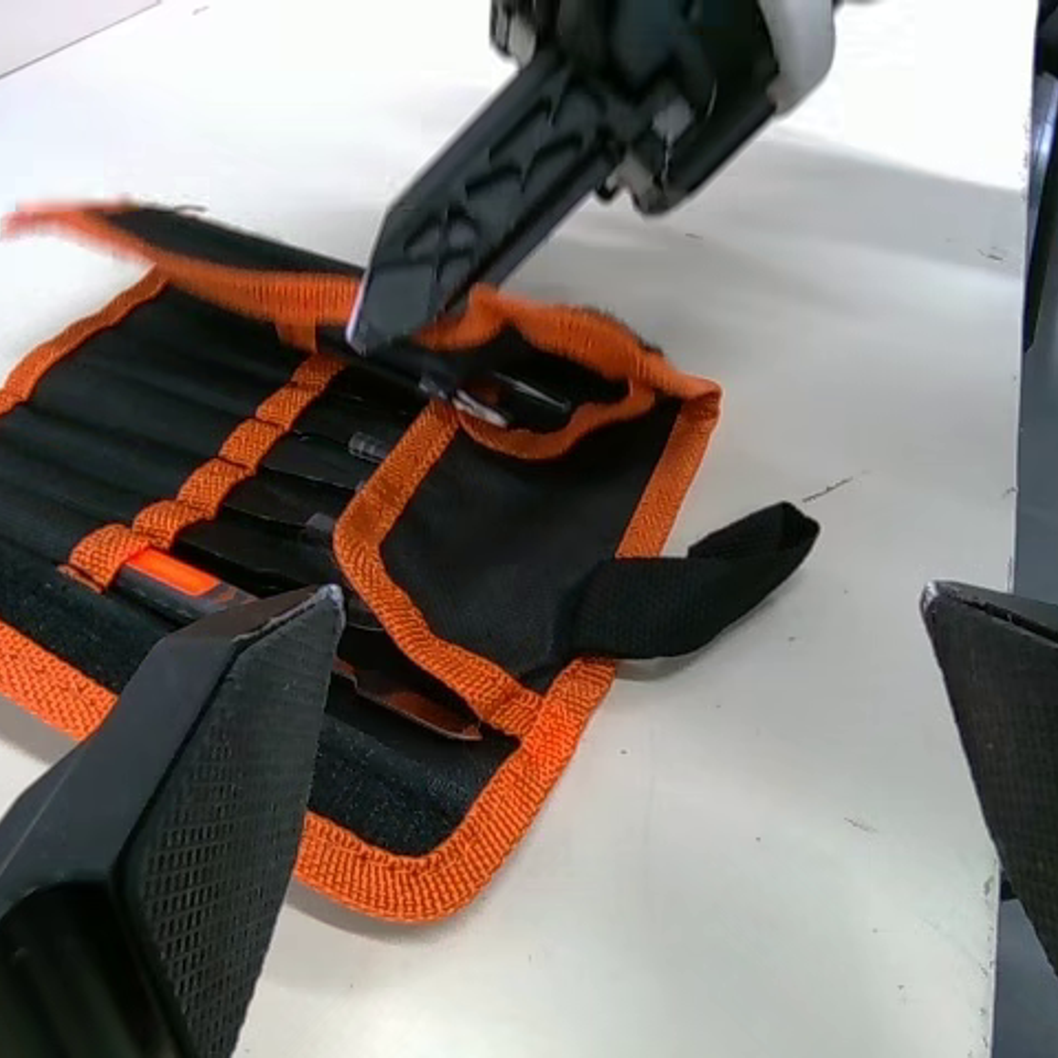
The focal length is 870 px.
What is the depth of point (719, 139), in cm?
18.3
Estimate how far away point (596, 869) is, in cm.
14.1
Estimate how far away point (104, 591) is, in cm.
16.9
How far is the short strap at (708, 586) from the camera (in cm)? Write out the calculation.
Real size ≈ 5.2 cm
Endpoints: (574, 633), (810, 552)
Size in the image = √((810 − 574)² + (633 − 552)²) = 250 px
Distance = focal length × real size / size in the image = 870 × 5.2 / 250 = 18.1 cm
